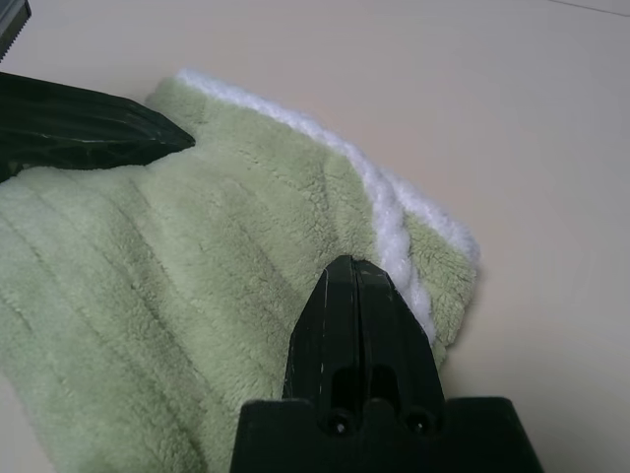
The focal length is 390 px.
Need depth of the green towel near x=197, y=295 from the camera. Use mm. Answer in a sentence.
The distance from the camera to the green towel near x=197, y=295 is 152 millimetres.
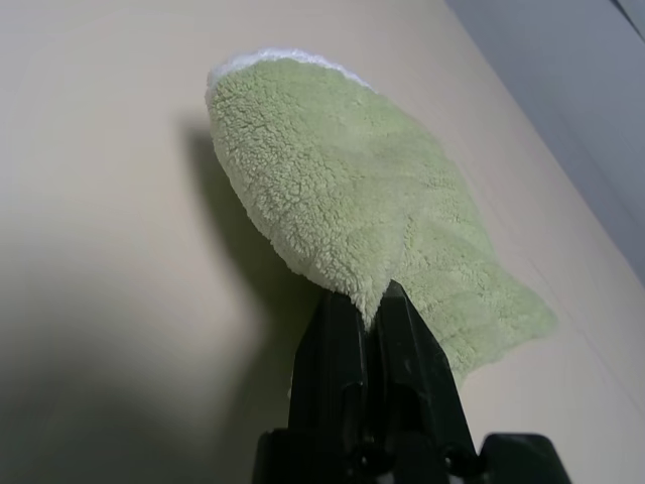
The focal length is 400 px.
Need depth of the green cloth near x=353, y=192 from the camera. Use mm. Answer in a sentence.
The distance from the camera to the green cloth near x=353, y=192 is 123 millimetres.
